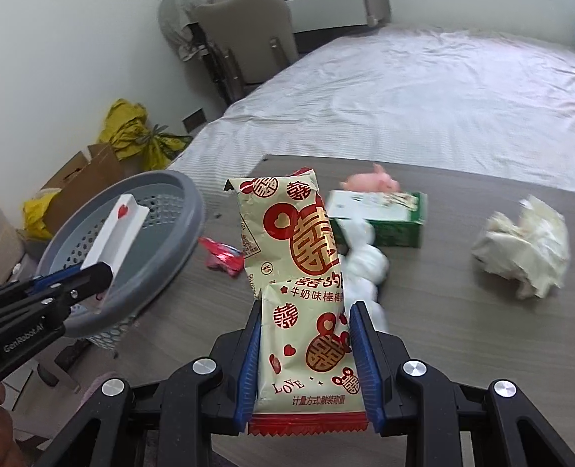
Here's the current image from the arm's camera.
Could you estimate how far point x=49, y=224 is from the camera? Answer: Estimated at 821 millimeters.
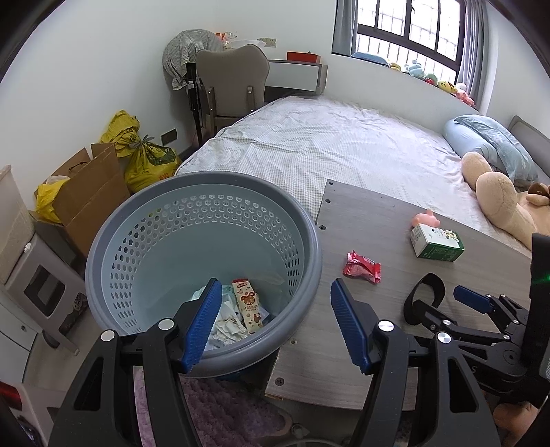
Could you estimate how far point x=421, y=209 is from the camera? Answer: Estimated at 304 millimeters.
